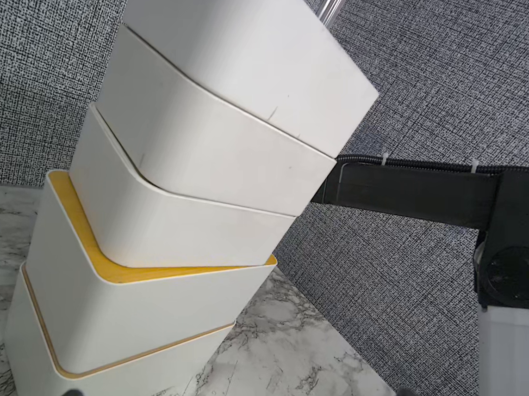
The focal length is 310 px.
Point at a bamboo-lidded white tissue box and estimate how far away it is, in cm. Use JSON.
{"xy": [116, 312], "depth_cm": 21.2}
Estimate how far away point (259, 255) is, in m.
0.303
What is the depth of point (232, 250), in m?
0.268
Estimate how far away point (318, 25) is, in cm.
17.6
